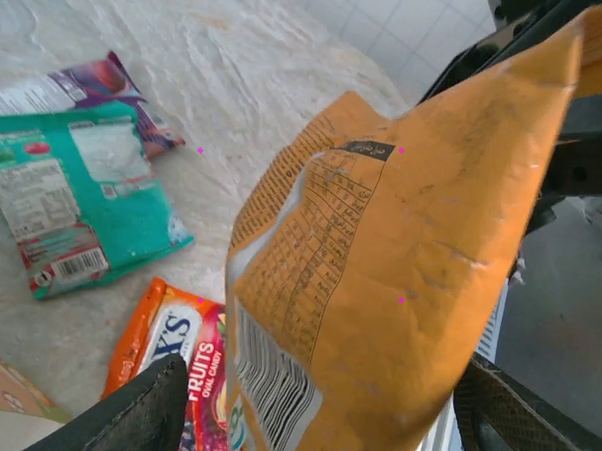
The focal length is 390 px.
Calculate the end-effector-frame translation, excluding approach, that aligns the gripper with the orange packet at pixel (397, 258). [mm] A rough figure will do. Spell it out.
Right thirteen millimetres, then up thirty-nine millimetres.
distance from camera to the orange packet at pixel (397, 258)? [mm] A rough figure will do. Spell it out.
Sixty-nine millimetres.
